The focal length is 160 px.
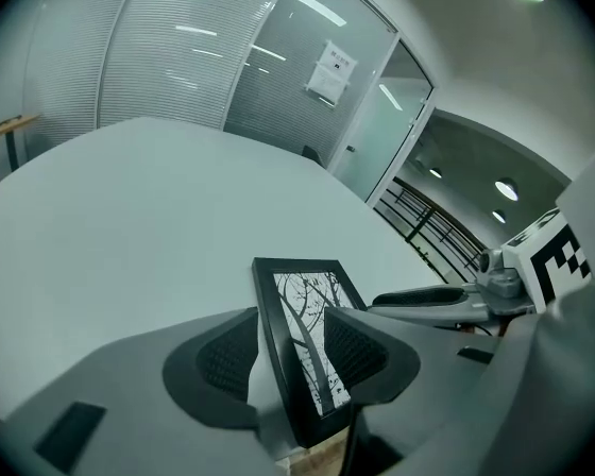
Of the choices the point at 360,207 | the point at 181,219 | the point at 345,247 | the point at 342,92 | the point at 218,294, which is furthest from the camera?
the point at 342,92

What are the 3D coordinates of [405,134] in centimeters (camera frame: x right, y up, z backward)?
(146.5, 138.5, -169.8)

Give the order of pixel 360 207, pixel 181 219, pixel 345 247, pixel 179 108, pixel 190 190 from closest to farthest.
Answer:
1. pixel 181 219
2. pixel 190 190
3. pixel 345 247
4. pixel 360 207
5. pixel 179 108

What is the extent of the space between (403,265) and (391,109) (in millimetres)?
2520

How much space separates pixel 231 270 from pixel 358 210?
1.524ft

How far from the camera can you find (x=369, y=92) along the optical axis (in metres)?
1.167

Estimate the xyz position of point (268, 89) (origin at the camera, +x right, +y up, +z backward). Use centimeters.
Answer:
(-21.8, 114.2, -95.0)

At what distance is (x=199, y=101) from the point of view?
83.1 cm

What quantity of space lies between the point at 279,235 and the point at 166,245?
0.494ft

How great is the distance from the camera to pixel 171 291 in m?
0.114

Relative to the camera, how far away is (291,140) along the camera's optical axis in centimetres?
132.0

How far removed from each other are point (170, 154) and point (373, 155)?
99.99 inches

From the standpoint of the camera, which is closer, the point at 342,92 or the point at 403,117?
the point at 342,92

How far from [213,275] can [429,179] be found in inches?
322.08

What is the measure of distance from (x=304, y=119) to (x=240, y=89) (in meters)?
0.587

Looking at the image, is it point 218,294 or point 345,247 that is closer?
point 218,294

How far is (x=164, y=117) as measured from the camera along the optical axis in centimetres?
79.5

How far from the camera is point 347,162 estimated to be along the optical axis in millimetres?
2480

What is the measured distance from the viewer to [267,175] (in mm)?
417

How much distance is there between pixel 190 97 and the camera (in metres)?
0.785

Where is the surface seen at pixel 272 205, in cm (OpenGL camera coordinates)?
(-4.8, 6.3, -30.2)

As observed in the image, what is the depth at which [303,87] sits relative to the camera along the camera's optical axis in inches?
39.87
